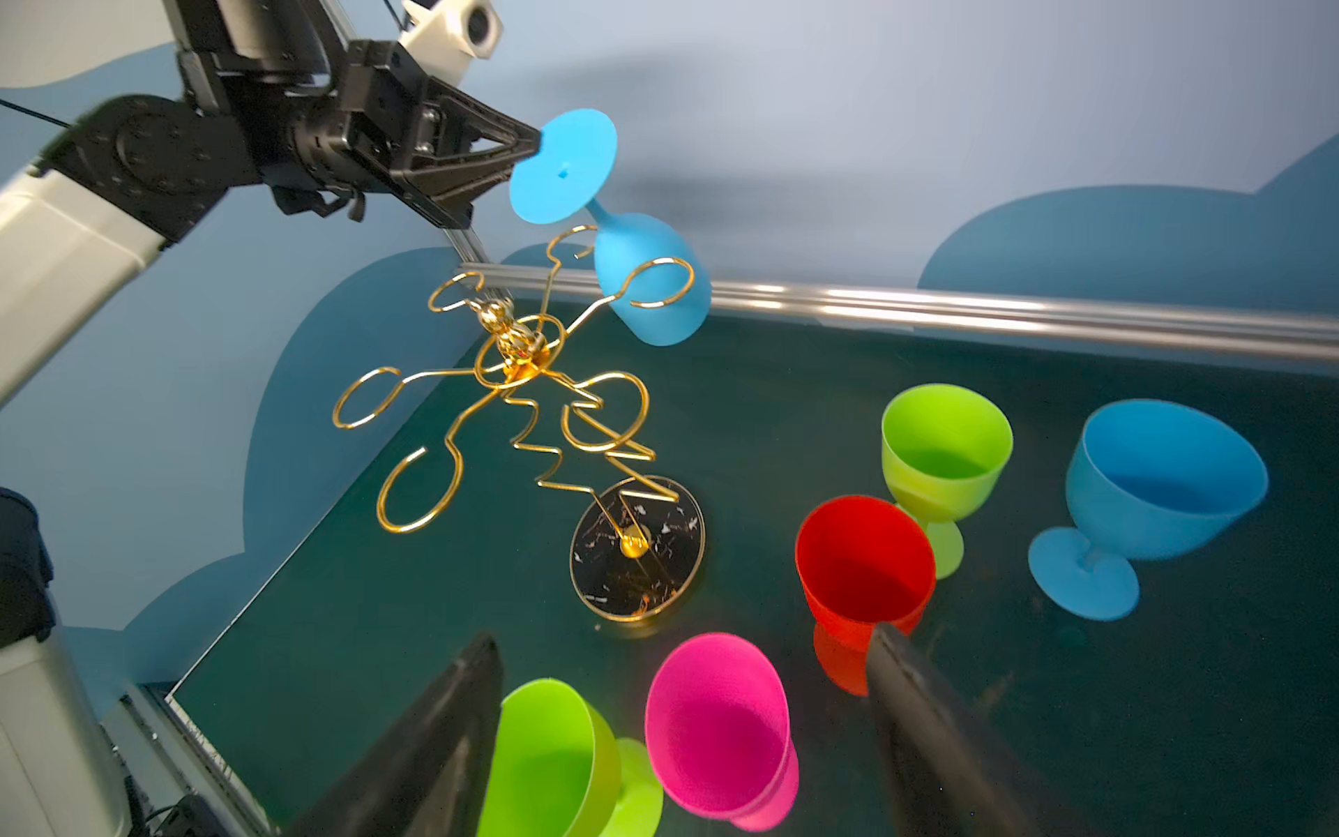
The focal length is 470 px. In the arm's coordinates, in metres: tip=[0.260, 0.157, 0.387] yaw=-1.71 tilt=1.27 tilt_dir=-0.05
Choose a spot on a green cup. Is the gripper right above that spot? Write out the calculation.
Green cup: at (946, 431)
Spot straight below the gripper: (777, 795)
Gap right in the image ≈ 0.170 m
Gap up in the image ≈ 0.217 m
Image right, in the arm's axes = (cos(yaw), sin(yaw)) = (cos(-1.71), sin(-1.71)) = (-0.139, -0.990)
Image up, in the arm's axes = (-sin(yaw), cos(yaw)) = (0.990, -0.139)
Move = gap right × image right + gap up × image up = 0.170 × (-0.139, -0.990) + 0.217 × (0.990, -0.139) = (0.191, -0.198) m
Goal = tip + move = (0.260, 0.157) + (0.191, -0.198) = (0.451, -0.041) m
Length of the move = √(0.191² + (-0.198)²) = 0.275 m
Lined up (within 0.02 m)? 0.275 ≥ 0.02, so no
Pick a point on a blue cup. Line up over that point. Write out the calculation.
Blue cup: at (1169, 475)
Spot straight below the gripper: (777, 795)
Gap right in the image ≈ 0.295 m
Gap up in the image ≈ 0.157 m
Image right, in the arm's axes = (cos(yaw), sin(yaw)) = (cos(-1.71), sin(-1.71)) = (-0.139, -0.990)
Image up, in the arm's axes = (-sin(yaw), cos(yaw)) = (0.990, -0.139)
Move = gap right × image right + gap up × image up = 0.295 × (-0.139, -0.990) + 0.157 × (0.990, -0.139) = (0.114, -0.314) m
Goal = tip + move = (0.260, 0.157) + (0.114, -0.314) = (0.374, -0.157) m
Length of the move = √(0.114² + (-0.314)²) = 0.334 m
Already lined up (within 0.02 m)? 0.334 ≥ 0.02, so no
